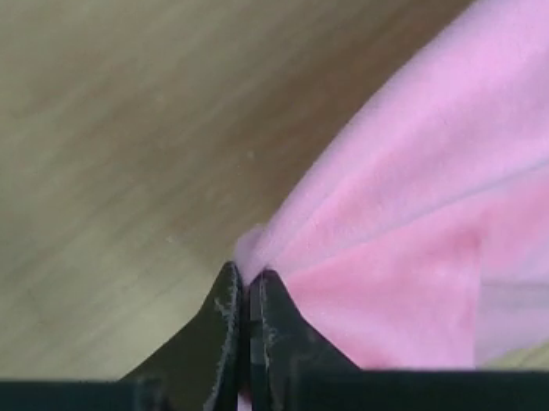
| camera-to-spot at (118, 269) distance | 425 millimeters |
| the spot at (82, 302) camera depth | 426 millimeters |
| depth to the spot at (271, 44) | 416 millimeters |
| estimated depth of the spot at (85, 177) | 416 millimeters |
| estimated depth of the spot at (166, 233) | 425 millimeters |
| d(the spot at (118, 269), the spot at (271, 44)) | 187 millimeters |
